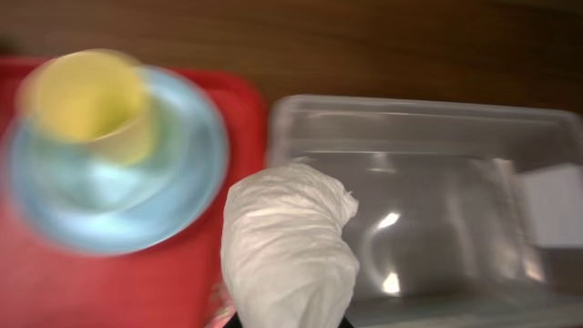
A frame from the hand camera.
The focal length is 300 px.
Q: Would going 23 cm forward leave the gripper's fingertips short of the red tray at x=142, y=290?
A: no
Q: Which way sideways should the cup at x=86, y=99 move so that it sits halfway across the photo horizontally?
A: right
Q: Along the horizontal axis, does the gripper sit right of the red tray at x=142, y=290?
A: yes
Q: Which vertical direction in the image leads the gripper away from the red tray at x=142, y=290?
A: up
